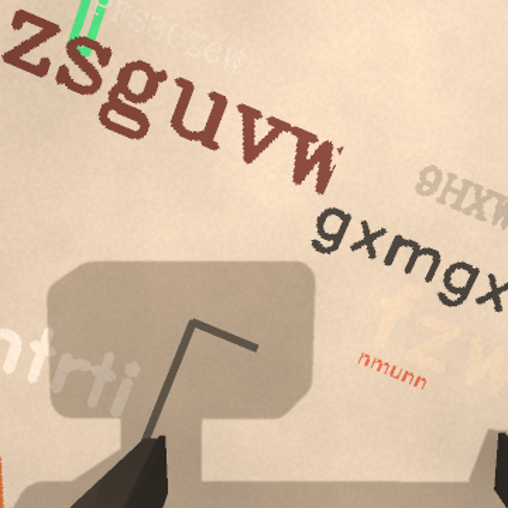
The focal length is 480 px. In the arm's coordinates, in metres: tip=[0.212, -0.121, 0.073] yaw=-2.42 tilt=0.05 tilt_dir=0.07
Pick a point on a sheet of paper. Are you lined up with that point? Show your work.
Sheet of paper: at (295, 253)
Spot straight below the gripper: (330, 450)
Gap right in the picture: about -0.007 m
Gap up in the picture: about 0.041 m
Picture right, in the arm's axes = (cos(yaw), sin(yaw)) = (cos(-2.42), sin(-2.42)) = (-0.751, -0.661)
Picture up, in the arm's axes = (-sin(yaw), cos(yaw)) = (0.661, -0.751)
Move = gap right * picture right + gap up * picture up = -0.007 * (-0.751, -0.661) + 0.041 * (0.661, -0.751) = (0.032, -0.026) m
Target = tip + move = (0.212, -0.121) + (0.032, -0.026) = (0.244, -0.147) m
Distance to move = sqrt(0.032^2 + (-0.026)^2) = 0.041 m
Lined up (within 0.02 m)? 0.041 >= 0.02, so no
